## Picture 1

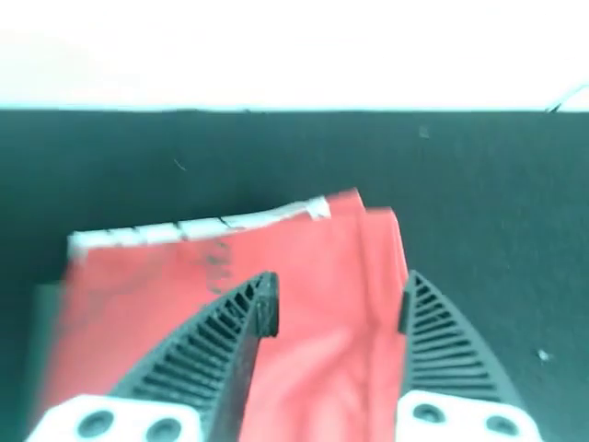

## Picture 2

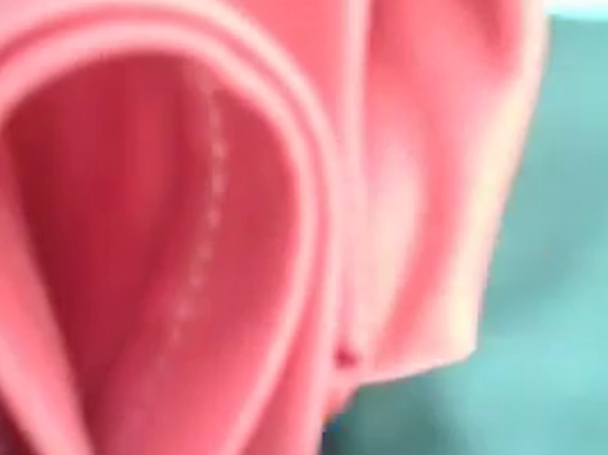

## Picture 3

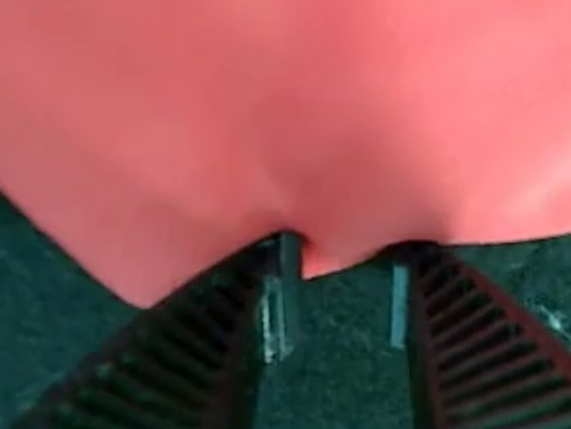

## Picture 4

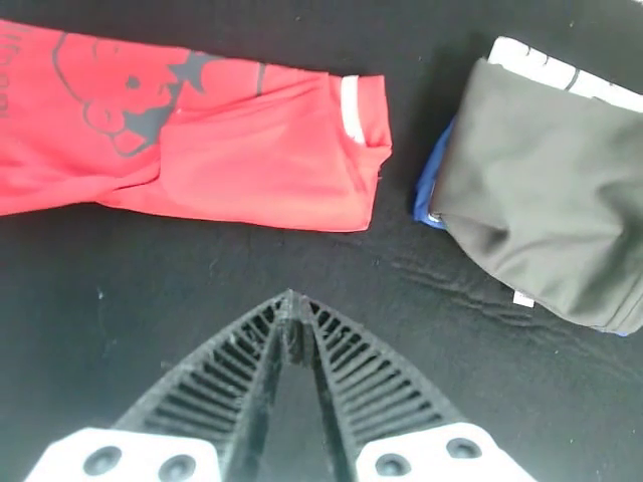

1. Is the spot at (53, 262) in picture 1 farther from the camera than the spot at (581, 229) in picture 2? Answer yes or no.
Yes
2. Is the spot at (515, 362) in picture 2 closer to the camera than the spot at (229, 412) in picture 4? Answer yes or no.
No
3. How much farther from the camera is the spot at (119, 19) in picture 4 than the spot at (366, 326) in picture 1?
5.4cm
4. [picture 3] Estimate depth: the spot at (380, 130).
11.8cm
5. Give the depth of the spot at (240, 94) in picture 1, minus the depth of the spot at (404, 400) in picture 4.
25.8cm
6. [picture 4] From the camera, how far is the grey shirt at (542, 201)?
28.8cm
